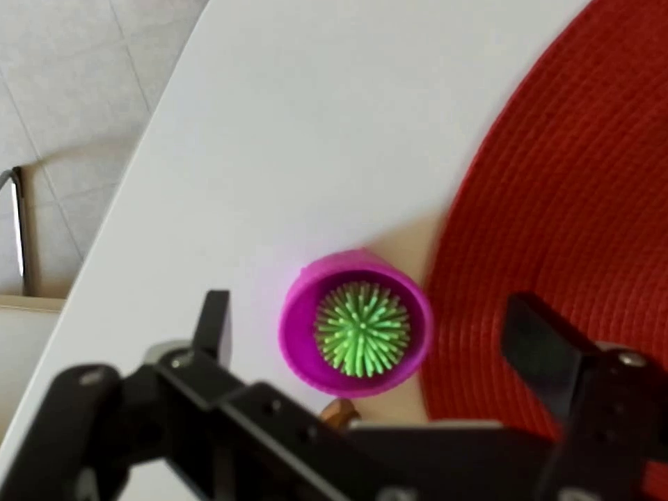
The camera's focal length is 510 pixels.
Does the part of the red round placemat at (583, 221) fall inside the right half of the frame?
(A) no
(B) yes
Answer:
(B) yes
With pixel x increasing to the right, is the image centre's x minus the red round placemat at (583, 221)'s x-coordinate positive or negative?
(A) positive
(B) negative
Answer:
(B) negative
